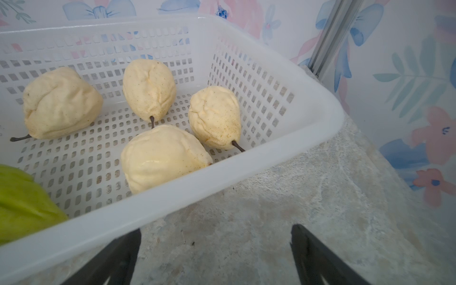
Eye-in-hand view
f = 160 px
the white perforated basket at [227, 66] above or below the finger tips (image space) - above
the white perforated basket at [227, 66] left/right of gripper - right
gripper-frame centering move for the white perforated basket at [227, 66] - 1.1 cm to the right and 7.6 cm up
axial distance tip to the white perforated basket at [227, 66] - 19.6 cm
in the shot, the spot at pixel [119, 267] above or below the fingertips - below
